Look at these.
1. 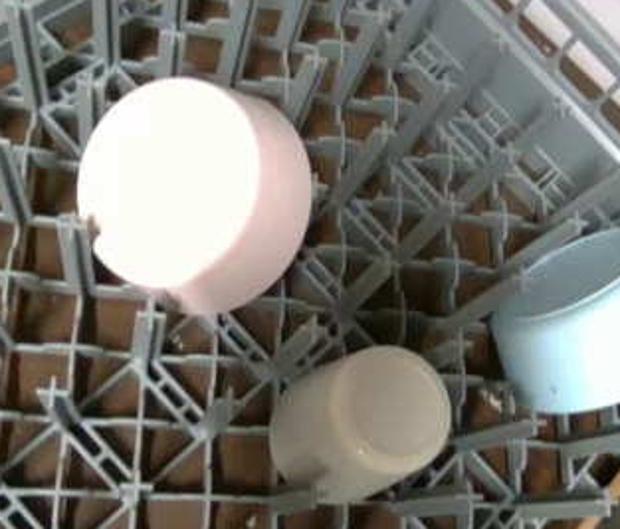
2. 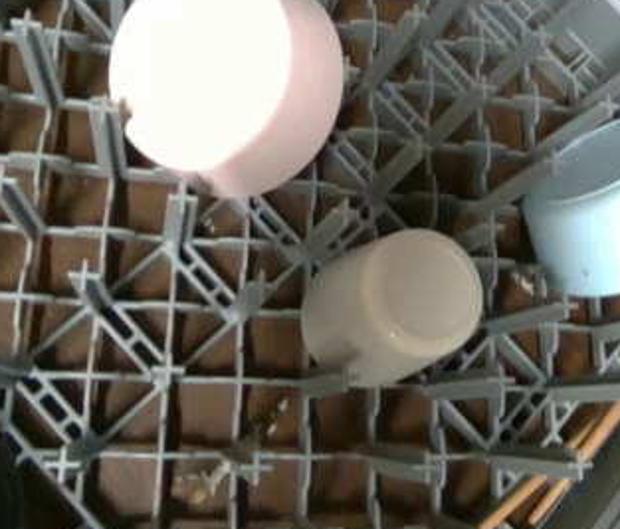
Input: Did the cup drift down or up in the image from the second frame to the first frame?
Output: down
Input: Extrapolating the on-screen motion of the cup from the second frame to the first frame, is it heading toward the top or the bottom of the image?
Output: the bottom
